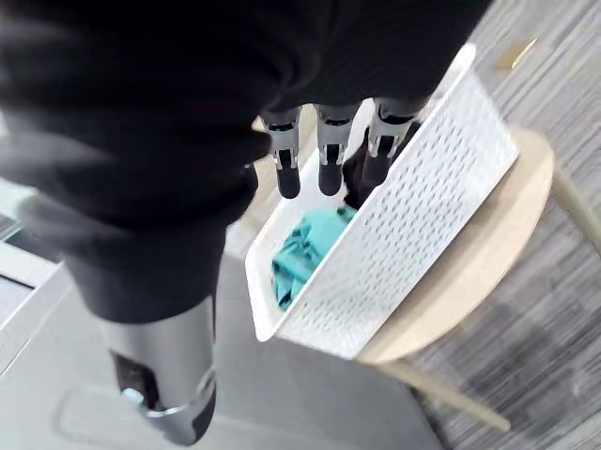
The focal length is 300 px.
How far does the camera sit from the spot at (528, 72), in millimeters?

That's 783 mm.

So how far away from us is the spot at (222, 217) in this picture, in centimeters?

The spot at (222, 217) sits about 6.3 cm away.

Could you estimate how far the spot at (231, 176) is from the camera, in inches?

That's 2.4 in.

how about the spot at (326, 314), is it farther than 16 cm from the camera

Yes.

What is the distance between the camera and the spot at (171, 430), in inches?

Depth: 3.3 in.

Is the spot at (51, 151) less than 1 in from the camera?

No.

